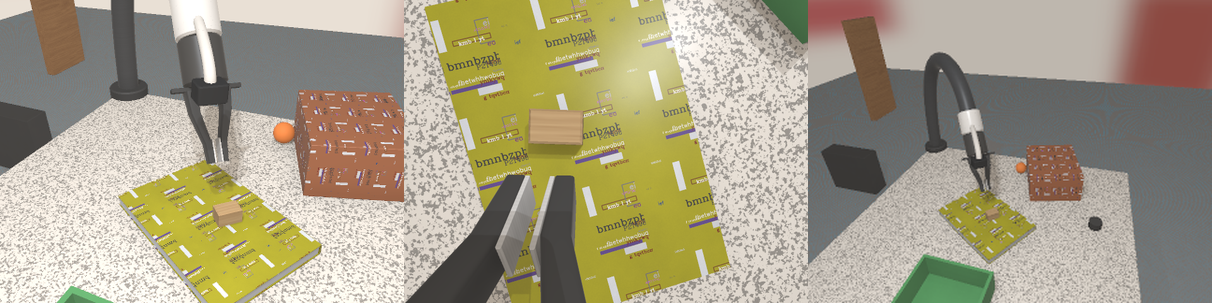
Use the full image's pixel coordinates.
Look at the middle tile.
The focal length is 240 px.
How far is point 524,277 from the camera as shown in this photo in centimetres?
17.4

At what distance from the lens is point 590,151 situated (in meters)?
0.17

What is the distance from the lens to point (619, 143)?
17.7 centimetres

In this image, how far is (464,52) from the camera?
0.550 ft

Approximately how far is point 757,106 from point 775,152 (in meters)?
0.04

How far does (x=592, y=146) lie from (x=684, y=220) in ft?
0.30

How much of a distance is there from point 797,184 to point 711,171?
7.9cm

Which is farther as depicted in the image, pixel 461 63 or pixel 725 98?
pixel 725 98

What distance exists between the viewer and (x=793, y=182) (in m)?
0.21

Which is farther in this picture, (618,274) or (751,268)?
(751,268)

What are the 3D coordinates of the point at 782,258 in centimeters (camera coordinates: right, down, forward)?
(15.5, 9.4, 20.6)

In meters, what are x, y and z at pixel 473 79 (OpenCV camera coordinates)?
(-0.095, -0.052, 0.169)

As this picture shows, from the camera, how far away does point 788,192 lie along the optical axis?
20.5cm

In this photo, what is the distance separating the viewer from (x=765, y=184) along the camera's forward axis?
20.4cm

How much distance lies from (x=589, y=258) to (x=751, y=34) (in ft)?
0.74

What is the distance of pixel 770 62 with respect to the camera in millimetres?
202

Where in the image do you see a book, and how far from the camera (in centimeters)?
(626, 136), 17.7 centimeters

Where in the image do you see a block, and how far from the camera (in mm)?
[555,127], 150 mm
